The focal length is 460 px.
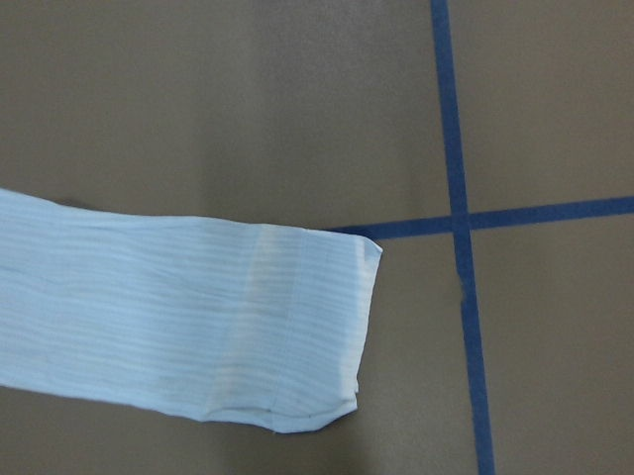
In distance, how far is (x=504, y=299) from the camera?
10.74 inches

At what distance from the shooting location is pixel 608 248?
0.267 metres

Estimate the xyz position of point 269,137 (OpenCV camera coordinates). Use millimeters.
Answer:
(-30, -61, 283)

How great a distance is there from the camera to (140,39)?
0.289 metres

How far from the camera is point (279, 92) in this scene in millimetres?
282

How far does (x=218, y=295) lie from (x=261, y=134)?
4.07 inches

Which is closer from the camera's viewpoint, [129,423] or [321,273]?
[321,273]

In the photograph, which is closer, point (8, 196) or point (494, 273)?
point (494, 273)

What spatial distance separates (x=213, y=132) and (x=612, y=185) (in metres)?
0.240

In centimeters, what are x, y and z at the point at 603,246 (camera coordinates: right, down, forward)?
(16.7, 0.6, 26.7)

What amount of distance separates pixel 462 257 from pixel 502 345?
0.058 meters

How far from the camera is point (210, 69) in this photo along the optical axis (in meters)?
0.285

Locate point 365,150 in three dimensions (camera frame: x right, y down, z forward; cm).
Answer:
(2.8, -5.2, 27.8)

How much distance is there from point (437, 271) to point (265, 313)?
4.20 inches

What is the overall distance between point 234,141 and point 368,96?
0.283ft

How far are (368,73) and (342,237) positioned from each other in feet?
0.329

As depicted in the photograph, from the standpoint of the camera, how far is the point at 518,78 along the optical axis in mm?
270

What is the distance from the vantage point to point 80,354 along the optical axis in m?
0.290

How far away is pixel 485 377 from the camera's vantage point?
275mm

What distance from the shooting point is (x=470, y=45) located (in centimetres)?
27.2

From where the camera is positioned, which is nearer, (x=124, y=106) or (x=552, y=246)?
(x=552, y=246)
